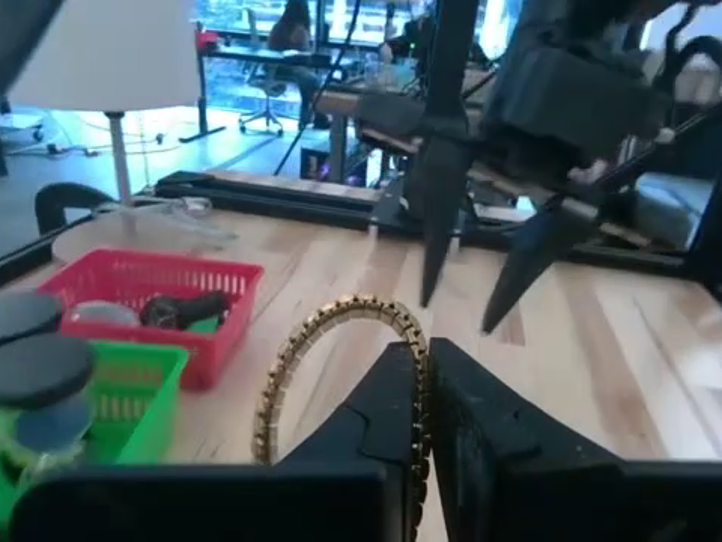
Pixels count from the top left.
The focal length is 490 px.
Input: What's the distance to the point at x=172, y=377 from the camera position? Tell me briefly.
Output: From the lens, the point at x=172, y=377 is about 11.1 in away.
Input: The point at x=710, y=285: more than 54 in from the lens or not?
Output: nope
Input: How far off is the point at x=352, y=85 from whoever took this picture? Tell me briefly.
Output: Looking through the camera, the point at x=352, y=85 is about 82.4 in away.
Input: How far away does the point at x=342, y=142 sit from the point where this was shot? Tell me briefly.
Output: The point at x=342, y=142 is at a depth of 78.6 in.
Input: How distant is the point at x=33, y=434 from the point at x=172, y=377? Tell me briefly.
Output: The point at x=172, y=377 and the point at x=33, y=434 are 2.9 in apart.
